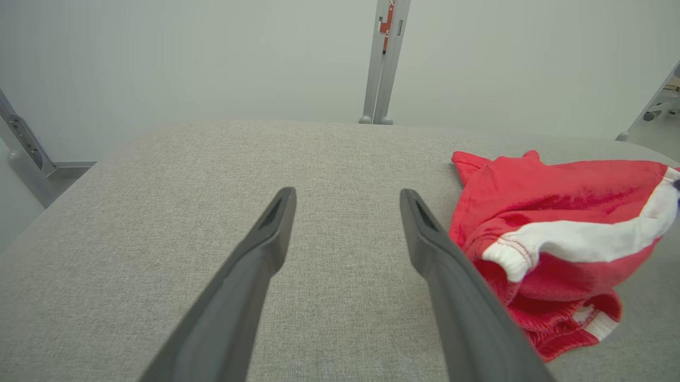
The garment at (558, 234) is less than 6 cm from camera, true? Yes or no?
No.
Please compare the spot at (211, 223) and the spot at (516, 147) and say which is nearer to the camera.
spot at (211, 223)
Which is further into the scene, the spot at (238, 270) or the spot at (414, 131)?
spot at (414, 131)
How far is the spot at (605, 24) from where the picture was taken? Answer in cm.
67.6
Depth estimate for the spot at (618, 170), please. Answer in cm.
24.0
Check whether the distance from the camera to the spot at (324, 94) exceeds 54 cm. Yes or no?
Yes.
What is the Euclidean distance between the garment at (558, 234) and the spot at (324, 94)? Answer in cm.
68.6
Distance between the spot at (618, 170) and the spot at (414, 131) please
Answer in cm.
27.2
